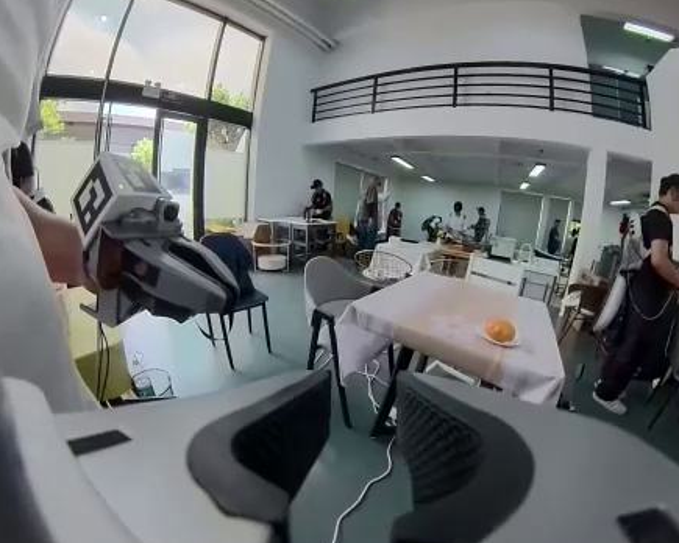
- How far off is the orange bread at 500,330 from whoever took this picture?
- 0.58 m.
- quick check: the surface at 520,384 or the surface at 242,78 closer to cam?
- The surface at 520,384.
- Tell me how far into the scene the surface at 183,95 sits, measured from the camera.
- 2.91 m.
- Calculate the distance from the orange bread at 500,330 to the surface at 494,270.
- 0.94 m.
